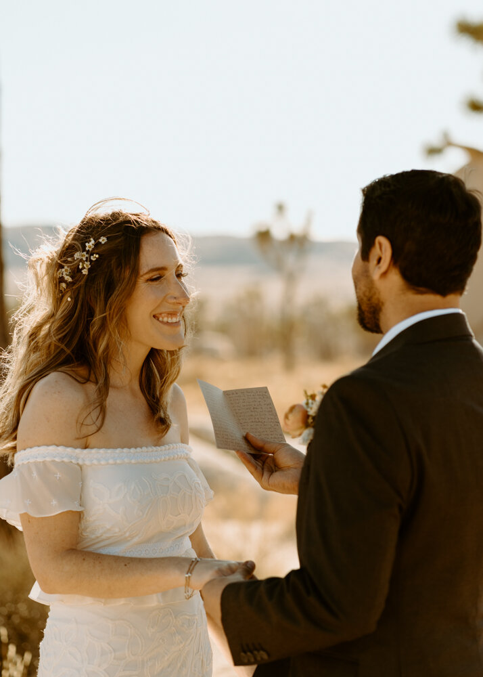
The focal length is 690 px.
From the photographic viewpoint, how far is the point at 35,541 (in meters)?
2.31

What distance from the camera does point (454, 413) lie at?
1638 millimetres

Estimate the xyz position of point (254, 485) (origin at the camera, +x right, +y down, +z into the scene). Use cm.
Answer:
(19, 212, 998)

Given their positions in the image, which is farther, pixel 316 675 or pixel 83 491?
pixel 83 491

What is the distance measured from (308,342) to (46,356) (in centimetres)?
3987

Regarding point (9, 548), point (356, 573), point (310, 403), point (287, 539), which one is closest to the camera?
point (356, 573)

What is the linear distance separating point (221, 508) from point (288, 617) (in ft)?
24.0

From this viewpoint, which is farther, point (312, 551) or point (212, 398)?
point (212, 398)

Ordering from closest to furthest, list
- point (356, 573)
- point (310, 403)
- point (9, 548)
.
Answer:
1. point (356, 573)
2. point (310, 403)
3. point (9, 548)

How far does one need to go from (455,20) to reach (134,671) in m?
7.67

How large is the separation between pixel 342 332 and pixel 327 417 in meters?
42.0

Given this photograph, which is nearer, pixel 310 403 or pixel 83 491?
pixel 83 491

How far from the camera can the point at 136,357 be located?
2920 millimetres

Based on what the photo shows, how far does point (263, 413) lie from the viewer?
246 cm

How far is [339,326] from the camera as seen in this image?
4347 cm

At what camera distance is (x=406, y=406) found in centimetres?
158

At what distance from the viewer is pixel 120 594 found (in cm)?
229

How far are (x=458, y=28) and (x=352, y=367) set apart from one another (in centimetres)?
2448

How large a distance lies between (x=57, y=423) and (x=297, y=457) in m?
0.86

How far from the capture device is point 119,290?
9.04 ft

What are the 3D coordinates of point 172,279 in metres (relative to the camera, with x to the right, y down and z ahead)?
(-0.29, -0.24, 2.87)

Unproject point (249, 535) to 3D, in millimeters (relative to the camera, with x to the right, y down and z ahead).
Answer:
(85, 1988, 6988)

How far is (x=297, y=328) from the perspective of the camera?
39719 millimetres
